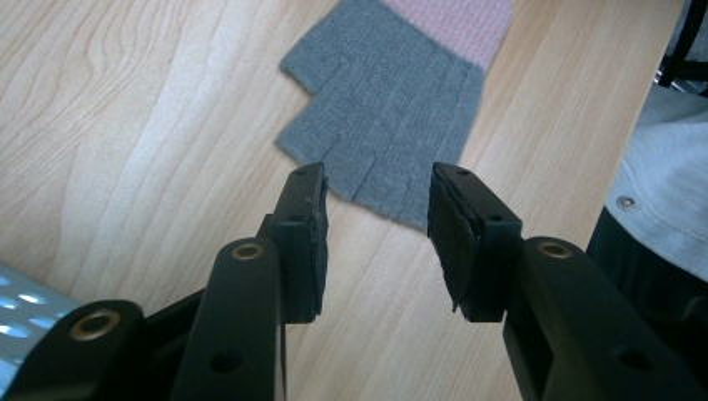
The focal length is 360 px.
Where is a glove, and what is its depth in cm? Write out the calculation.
Position in the image: (389, 62)
Endpoints: (291, 52), (473, 118)
Span in pixels = sqrt((473 - 291)^2 + (118 - 52)^2) = 194 px
Physical span: about 10.8 cm
Depth = focal length * physical span / span in pixels = 360 * 10.8 / 194 = 20.0 cm
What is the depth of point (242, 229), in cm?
17.7
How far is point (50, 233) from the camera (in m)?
0.161
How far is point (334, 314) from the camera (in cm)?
18.0
